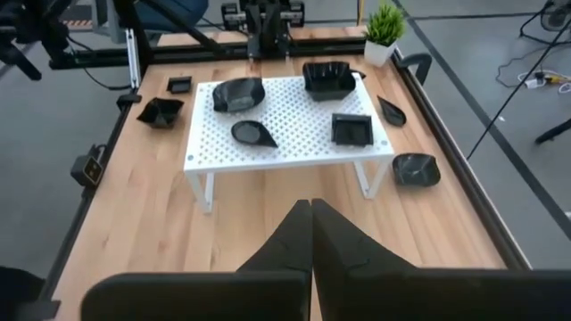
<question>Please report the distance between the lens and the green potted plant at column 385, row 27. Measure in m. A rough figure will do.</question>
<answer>0.74</answer>
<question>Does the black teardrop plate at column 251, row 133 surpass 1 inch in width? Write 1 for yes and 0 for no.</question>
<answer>1</answer>
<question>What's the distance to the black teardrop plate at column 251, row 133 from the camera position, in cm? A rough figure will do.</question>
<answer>45</answer>
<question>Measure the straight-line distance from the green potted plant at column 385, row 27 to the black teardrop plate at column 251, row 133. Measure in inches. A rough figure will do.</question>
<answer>20</answer>
